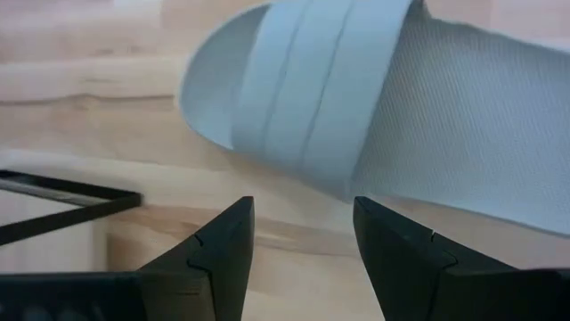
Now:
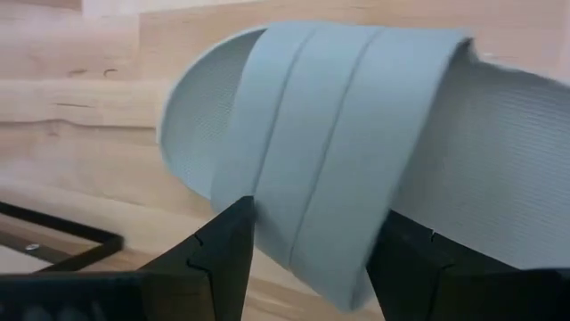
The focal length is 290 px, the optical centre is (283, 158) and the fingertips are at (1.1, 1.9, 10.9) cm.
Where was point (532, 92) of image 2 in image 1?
[472, 40]
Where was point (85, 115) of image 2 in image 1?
[109, 88]
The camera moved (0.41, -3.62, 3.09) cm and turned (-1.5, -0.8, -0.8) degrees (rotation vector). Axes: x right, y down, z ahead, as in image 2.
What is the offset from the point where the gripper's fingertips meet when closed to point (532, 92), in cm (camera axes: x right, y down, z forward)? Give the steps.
Match in image 1: (472, 40)
Lens distortion: small
Without the rotation = (472, 40) rotated by (1.5, 0.8, 0.8) degrees = (482, 33)
Disparity in y = 33 − 92 = -59 px
Pixels from centre = 33 − 158 = -125 px
Depth = (focal length × move down − pixels from centre × move ahead) / disparity = (290 × (-3.62) − (-125) × 3.09) / (-59) = (-1049.8 − (-386.25)) / (-59) = -663.55 / (-59) = 11.2 cm
Right of the camera = (x − centre x) × depth / focal length = (532 − 283) × 11.2 / 290 = 9.6 cm
Down from the camera = (y − centre y) × depth / focal length = (92 − 158) × 11.2 / 290 = -2.5 cm
From the fingertips = (right, down, depth) − fingertips = (9.6, -2.5, 11.2) − (1.1, 1.9, 10.9) = (8.5, -4.4, 0.3) cm
Would the fingertips close on that exact spot? no
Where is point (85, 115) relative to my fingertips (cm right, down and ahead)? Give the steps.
Match in image 1: (109, 88)
Lens distortion: small
Without the rotation = (109, 88) rotated by (1.5, 0.8, 0.8) degrees = (114, 78)
Disparity in y = 78 − 115 = -37 px
Pixels from centre = 78 − 158 = -80 px
Depth = (focal length × move down − pixels from centre × move ahead) / disparity = (290 × (-3.62) − (-80) × 3.09) / (-37) = (-1049.8 − (-247.2)) / (-37) = -802.6 / (-37) = 21.7 cm
Right of the camera = (x − centre x) × depth / focal length = (85 − 283) × 21.7 / 290 = -14.8 cm
Down from the camera = (y − centre y) × depth / focal length = (115 − 158) × 21.7 / 290 = -3.2 cm
From the fingertips = (right, down, depth) − fingertips = (-14.8, -3.2, 21.7) − (1.1, 1.9, 10.9) = (-15.9, -5.1, 10.8) cm
Would the fingertips close on that exact spot? no
